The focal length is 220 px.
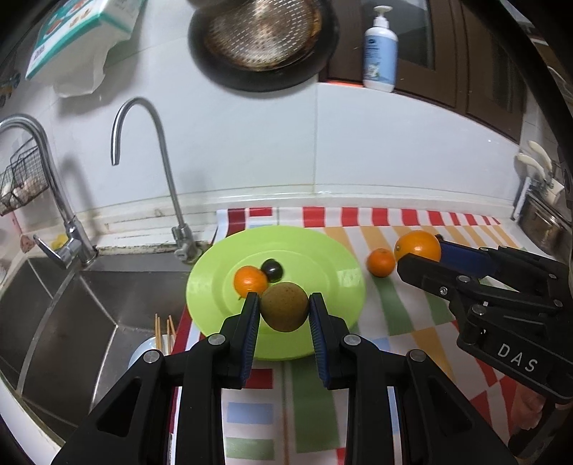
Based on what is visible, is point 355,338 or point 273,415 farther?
point 273,415

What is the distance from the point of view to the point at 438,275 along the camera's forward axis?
3.93 inches

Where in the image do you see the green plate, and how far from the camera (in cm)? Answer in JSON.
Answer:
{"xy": [322, 258], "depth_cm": 30.2}

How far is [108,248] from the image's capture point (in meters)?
0.360

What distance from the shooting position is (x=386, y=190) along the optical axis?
15.79 inches

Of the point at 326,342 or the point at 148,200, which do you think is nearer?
the point at 326,342

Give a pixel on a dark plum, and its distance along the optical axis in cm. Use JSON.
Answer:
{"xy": [272, 269], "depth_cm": 26.7}

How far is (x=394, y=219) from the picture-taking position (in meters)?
0.401

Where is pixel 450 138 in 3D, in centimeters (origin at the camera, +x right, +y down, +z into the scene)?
(35.2, -22.2, 32.6)

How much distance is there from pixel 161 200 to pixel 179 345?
0.294 m

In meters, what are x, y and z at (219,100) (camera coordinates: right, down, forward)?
(-0.103, -0.227, 0.287)

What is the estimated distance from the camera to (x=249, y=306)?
0.345 feet

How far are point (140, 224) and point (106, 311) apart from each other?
0.205 meters

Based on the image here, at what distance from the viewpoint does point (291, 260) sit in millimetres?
309

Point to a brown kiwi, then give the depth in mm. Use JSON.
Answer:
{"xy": [285, 307], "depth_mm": 110}

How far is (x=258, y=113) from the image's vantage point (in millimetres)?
307

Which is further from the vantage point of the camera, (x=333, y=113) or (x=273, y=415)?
(x=333, y=113)

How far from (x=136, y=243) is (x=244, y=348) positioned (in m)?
0.404

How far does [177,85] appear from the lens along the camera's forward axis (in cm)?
25.9

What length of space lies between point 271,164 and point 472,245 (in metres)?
0.437
